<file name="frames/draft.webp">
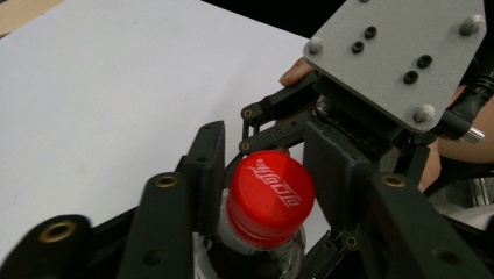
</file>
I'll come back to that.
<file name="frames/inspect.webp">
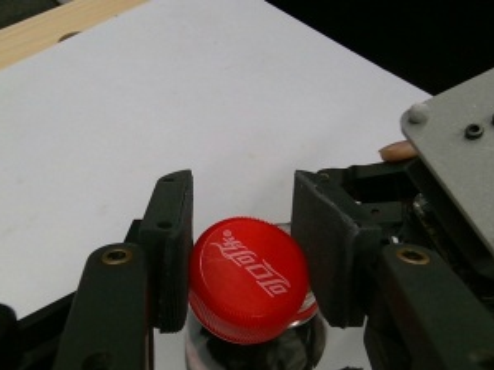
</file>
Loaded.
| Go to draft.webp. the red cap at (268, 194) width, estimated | 2.7 centimeters |
